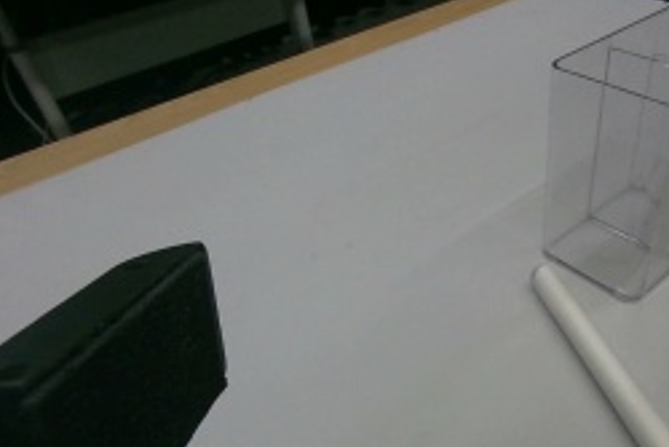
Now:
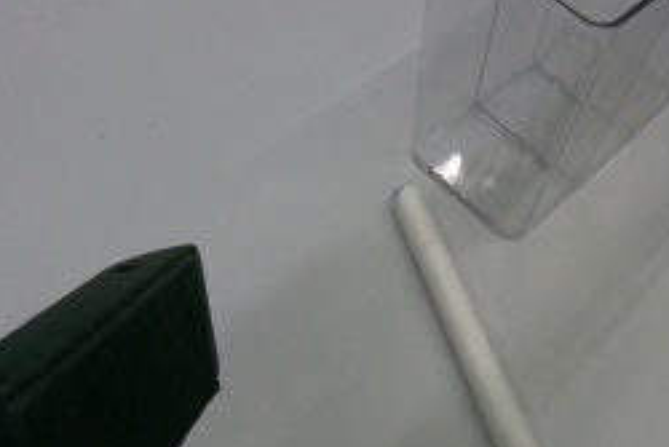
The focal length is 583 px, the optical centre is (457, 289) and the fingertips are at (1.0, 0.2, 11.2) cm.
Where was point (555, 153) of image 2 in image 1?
[654, 240]
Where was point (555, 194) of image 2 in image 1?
[662, 268]
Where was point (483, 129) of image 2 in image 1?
[597, 231]
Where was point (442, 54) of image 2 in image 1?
[560, 185]
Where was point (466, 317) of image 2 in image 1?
[602, 349]
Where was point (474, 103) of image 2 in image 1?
[588, 214]
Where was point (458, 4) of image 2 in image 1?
[570, 152]
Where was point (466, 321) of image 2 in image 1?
[602, 352]
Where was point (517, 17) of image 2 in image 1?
[613, 158]
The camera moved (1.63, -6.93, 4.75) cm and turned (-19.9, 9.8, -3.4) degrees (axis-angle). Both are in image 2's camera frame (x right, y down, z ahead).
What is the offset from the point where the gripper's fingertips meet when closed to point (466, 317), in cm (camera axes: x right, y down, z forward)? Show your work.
Match in image 1: (602, 349)
Lens distortion: small
Without the rotation = (602, 349) rotated by (19.9, -9.8, 3.4) degrees = (503, 150)
Parallax in y = 150 - 317 = -167 px
Pixels from centre = 150 - 289 = -139 px
Depth = (focal length * move down - pixels from centre * move ahead) / parallax = (583 * (-6.93) - (-139) * 4.75) / (-167) = (-4040.19 - (-660.25)) / (-167) = -3379.94 / (-167) = 20.2 cm
Right of the camera = (x - centre x) * depth / focal length = (466 - 457) * 20.2 / 583 = 0.3 cm
Down from the camera = (y - centre y) * depth / focal length = (317 - 289) * 20.2 / 583 = 1.0 cm
From the fingertips = (right, down, depth) - fingertips = (0.3, 1.0, 20.2) - (1.0, 0.2, 11.2) = (-0.7, 0.8, 9.0) cm
Is that point where the fingertips would close? no
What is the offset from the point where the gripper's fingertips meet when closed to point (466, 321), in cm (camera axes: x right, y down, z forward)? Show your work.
Match in image 1: (602, 352)
Lens distortion: small
Without the rotation = (602, 352) rotated by (19.9, -9.8, 3.4) degrees = (503, 153)
Parallax in y = 153 - 321 = -168 px
Pixels from centre = 153 - 289 = -136 px
Depth = (focal length * move down - pixels from centre * move ahead) / parallax = (583 * (-6.93) - (-136) * 4.75) / (-168) = (-4040.19 - (-646)) / (-168) = -3394.19 / (-168) = 20.2 cm
Right of the camera = (x - centre x) * depth / focal length = (466 - 457) * 20.2 / 583 = 0.3 cm
Down from the camera = (y - centre y) * depth / focal length = (321 - 289) * 20.2 / 583 = 1.1 cm
From the fingertips = (right, down, depth) - fingertips = (0.3, 1.1, 20.2) - (1.0, 0.2, 11.2) = (-0.7, 0.9, 9.0) cm
Is that point where the fingertips would close? no
